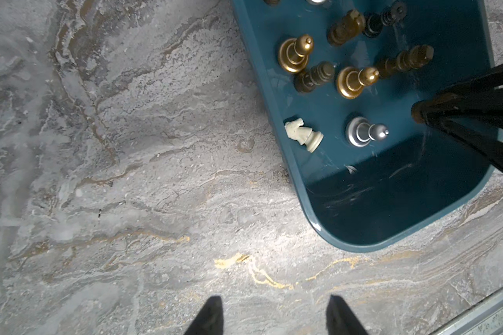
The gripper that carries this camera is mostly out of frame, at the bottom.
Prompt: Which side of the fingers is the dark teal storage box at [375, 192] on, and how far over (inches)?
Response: Roughly 3.4 in right.

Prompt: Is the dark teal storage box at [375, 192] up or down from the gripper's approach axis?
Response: It's down in the gripper's frame.

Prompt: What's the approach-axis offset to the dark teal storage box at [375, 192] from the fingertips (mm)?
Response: Something like 134 mm.

